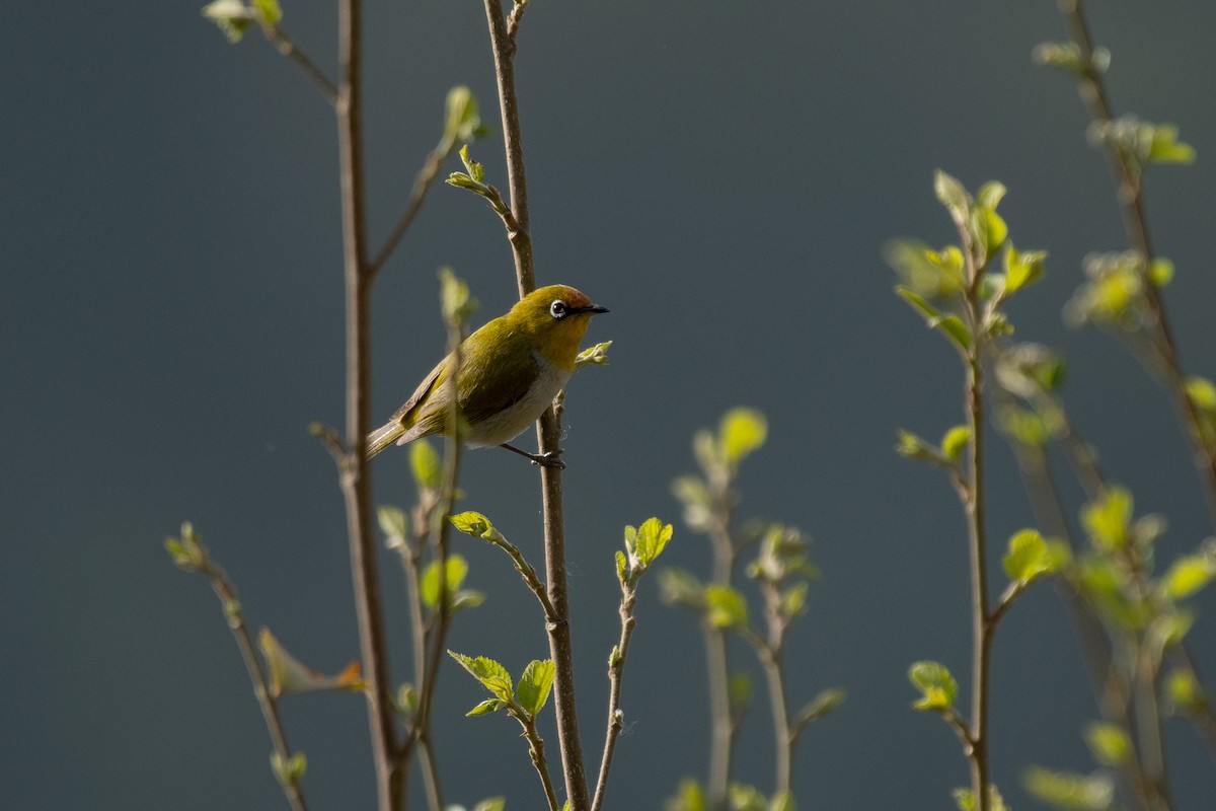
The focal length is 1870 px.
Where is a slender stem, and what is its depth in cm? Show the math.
Location: (777, 689)
Endpoints: (767, 583), (784, 792)
Size in the image = sqrt((784 - 767)^2 + (792 - 583)^2) = 210 px
Actual size ≈ 8.6 cm
Depth = focal length * actual size / size in the image = 1870 * 8.6 / 210 = 76.6 cm
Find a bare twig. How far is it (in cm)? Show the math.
Location: (412, 203)
Endpoints: (372, 274), (448, 140)
Size in the image = sqrt((448 - 372)^2 + (274 - 140)^2) = 154 px
Actual size ≈ 5.4 cm
Depth = focal length * actual size / size in the image = 1870 * 5.4 / 154 = 65.6 cm
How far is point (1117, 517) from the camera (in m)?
0.656
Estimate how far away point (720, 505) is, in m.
0.826
